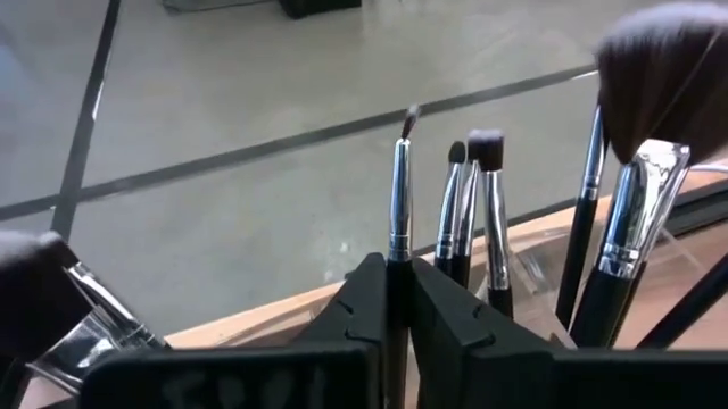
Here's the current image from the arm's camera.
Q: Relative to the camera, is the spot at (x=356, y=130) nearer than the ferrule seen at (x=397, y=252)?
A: No
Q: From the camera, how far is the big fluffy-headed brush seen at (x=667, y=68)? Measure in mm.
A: 99 mm
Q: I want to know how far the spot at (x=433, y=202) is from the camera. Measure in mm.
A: 1272 mm
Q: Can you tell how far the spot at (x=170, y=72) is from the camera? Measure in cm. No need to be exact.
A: 180 cm
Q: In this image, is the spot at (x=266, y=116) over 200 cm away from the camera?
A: No
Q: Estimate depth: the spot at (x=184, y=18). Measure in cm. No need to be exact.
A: 212 cm
